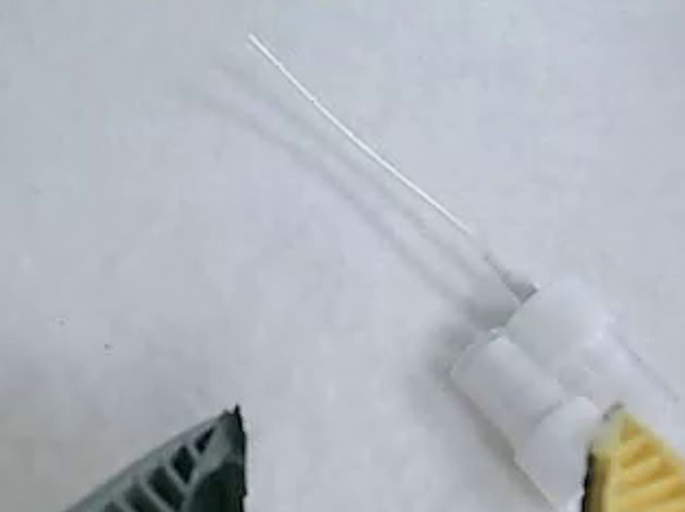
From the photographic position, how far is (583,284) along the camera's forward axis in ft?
0.912

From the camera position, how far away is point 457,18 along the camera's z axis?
342mm

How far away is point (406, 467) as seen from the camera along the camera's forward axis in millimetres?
230

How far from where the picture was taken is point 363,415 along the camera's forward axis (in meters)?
0.236

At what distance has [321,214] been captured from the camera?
0.272 metres

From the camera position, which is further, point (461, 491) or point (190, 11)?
point (190, 11)

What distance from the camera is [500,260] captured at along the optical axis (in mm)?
277

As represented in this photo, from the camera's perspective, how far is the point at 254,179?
27.4 centimetres

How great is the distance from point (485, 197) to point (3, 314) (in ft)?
0.458

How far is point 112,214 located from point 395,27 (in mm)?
128

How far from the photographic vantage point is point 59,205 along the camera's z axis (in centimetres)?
25.2

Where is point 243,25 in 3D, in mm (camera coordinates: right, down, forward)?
(-32, -74, 314)

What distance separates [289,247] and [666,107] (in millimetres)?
153

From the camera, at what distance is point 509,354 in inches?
9.66

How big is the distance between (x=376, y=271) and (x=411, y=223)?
0.022 metres

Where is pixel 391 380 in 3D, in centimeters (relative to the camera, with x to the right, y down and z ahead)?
(1.2, 3.1, 24.4)

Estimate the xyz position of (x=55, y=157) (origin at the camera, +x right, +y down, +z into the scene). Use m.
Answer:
(-0.077, -0.026, 0.262)

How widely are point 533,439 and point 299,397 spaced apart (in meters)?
0.056

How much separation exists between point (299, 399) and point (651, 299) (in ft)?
0.361

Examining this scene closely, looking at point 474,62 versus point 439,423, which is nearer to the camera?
point 439,423
